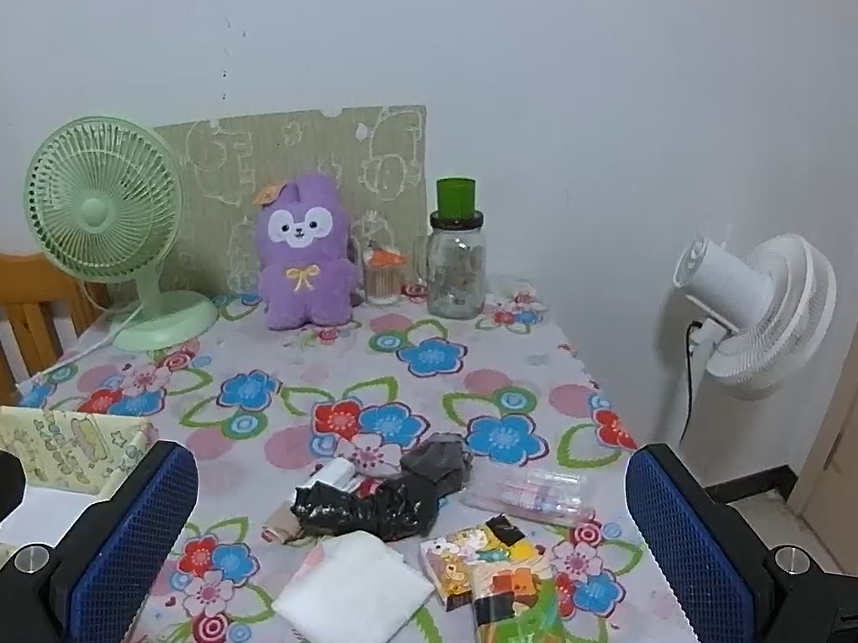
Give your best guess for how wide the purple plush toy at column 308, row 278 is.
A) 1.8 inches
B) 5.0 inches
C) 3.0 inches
B
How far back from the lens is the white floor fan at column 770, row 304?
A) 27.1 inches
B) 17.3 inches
A
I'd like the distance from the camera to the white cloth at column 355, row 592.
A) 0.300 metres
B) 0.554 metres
A
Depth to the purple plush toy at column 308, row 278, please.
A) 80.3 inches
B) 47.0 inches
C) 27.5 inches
C
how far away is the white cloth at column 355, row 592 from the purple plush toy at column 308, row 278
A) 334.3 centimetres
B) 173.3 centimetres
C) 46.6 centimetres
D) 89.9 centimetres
C
